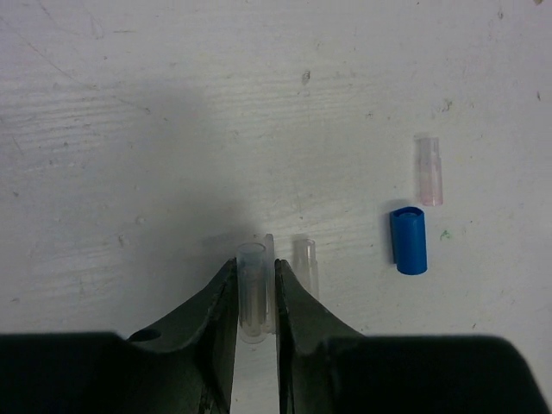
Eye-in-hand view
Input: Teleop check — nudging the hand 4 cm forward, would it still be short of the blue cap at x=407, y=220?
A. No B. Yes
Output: A.
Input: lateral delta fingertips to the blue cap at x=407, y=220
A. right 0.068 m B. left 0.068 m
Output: A.
